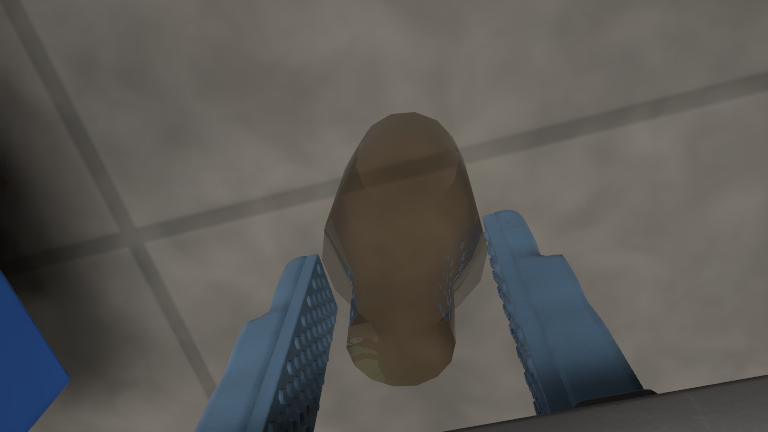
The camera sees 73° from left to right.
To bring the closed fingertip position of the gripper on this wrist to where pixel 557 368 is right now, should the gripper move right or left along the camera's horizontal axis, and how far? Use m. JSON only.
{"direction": "right", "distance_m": 0.022}

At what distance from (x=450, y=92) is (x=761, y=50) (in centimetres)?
15.9

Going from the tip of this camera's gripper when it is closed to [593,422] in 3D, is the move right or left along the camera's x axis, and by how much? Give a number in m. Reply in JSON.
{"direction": "right", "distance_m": 0.017}

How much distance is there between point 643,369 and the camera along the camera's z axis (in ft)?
1.154

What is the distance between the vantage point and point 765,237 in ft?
1.015

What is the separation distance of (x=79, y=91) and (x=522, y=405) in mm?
343

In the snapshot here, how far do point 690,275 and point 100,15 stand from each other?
36.8 centimetres

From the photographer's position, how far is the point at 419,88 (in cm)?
28.0

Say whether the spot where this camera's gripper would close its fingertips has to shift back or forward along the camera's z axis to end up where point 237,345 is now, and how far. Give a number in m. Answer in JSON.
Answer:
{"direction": "back", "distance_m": 0.035}

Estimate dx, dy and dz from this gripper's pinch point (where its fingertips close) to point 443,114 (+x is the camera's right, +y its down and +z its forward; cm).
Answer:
(2.6, -6.9, 13.3)

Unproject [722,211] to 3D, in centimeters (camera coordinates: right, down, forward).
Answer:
(19.7, -0.3, 30.3)

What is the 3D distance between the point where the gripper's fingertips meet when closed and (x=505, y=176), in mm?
164

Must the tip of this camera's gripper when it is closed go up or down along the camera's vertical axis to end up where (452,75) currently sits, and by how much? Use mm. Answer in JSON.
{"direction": "up", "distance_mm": 89}

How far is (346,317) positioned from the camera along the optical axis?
342mm

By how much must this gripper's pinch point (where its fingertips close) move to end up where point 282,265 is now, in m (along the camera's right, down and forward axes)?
(-0.070, 0.017, 0.175)

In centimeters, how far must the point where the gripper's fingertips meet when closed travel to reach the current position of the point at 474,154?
15.6

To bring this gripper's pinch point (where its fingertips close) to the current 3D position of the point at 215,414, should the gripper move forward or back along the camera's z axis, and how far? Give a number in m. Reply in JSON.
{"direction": "back", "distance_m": 0.055}

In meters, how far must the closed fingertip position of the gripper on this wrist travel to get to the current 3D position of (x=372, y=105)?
0.152

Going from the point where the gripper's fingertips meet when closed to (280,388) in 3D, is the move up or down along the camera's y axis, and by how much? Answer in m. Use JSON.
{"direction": "down", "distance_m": 0.020}

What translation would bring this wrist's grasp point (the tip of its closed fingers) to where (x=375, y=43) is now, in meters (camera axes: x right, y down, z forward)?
(-0.011, -0.104, 0.119)
